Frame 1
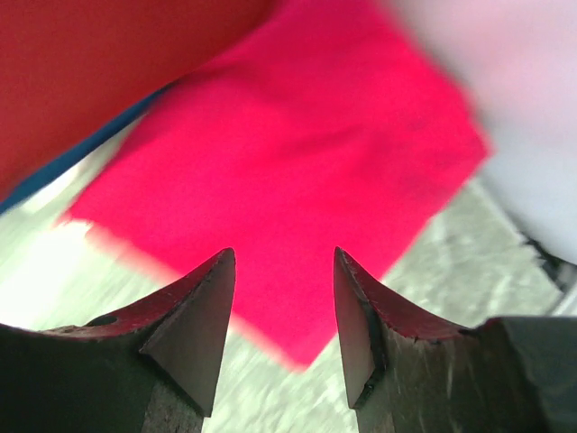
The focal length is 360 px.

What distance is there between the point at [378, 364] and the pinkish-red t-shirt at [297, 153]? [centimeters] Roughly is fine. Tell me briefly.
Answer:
Best guess: 19 cm.
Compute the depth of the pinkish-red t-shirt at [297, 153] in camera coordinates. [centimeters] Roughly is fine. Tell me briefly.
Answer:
25 cm or so.
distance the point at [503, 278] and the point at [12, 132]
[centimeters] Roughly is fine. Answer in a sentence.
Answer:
My estimate is 41 cm.
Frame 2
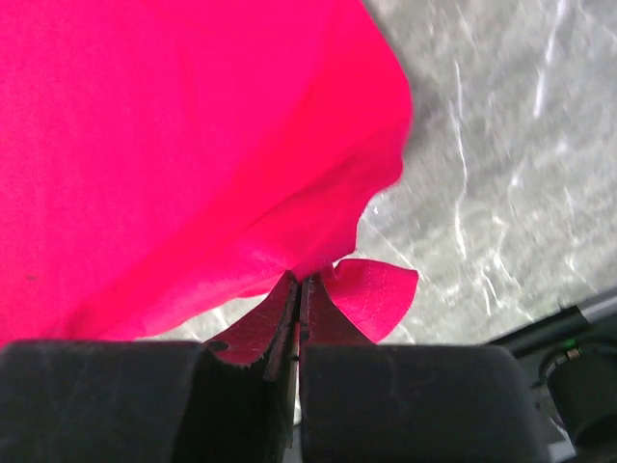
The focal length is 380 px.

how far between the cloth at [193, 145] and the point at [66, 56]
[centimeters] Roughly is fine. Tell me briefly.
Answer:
About 10 cm.
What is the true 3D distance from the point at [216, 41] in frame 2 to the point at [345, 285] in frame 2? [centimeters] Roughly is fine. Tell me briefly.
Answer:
About 18 cm apart.
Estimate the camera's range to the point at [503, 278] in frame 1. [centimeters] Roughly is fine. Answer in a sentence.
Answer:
Its depth is about 36 cm.
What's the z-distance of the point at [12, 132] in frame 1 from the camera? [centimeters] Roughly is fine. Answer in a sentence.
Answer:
That's 15 cm.
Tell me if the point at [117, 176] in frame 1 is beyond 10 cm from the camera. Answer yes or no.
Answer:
Yes
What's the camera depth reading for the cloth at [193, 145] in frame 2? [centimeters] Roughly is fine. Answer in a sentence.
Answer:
The depth is 27 cm.
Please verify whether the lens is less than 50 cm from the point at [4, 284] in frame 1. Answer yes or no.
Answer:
Yes
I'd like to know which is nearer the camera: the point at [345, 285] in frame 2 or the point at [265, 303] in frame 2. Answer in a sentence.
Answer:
I'd say the point at [265, 303] in frame 2.
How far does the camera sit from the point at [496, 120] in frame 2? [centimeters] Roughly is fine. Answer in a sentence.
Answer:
The camera is 23 cm from the point at [496, 120] in frame 2.
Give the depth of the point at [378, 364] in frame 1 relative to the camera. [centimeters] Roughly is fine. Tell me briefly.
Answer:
7 cm from the camera.
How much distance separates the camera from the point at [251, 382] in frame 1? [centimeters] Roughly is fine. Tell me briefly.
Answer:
30 cm from the camera.
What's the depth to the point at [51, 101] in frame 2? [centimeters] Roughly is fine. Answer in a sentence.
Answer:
The point at [51, 101] in frame 2 sits about 27 cm away.
